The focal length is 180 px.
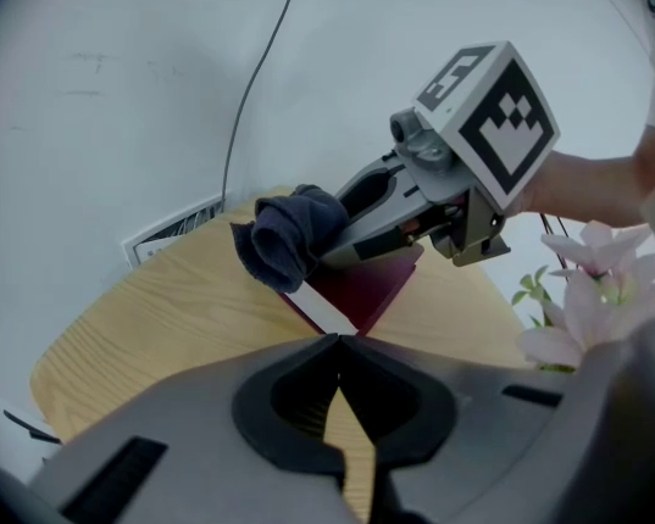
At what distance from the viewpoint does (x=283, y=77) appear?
0.36 metres

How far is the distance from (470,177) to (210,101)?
49.9 centimetres

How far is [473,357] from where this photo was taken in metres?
0.18

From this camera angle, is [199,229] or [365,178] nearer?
[365,178]

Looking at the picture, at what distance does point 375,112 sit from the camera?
0.39 meters

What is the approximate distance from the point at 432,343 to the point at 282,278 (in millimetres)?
186

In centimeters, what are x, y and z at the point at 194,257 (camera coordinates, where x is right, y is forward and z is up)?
(-16.5, 20.3, 0.3)

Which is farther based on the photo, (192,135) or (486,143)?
(192,135)

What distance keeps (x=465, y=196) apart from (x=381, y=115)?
474 millimetres

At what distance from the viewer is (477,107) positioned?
4.8cm

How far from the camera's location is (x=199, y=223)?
412mm

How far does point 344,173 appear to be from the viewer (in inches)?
19.50

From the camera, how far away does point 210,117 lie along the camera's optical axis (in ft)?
1.01

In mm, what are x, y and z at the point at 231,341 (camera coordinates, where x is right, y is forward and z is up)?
(-81, 143, -68)

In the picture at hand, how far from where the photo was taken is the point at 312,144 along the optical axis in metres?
0.46

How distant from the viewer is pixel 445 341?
19.1cm

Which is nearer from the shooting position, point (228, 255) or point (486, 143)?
point (486, 143)

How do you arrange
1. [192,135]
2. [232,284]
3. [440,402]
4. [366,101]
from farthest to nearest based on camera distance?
[366,101] > [192,135] > [232,284] > [440,402]

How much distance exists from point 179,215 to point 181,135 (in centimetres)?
17.2

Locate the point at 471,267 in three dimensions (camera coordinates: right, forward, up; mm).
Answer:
(354, 383, -20)

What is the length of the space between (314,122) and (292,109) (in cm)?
7.6

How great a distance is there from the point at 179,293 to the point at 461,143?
9.73 inches

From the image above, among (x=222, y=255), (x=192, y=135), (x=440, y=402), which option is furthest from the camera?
(x=192, y=135)
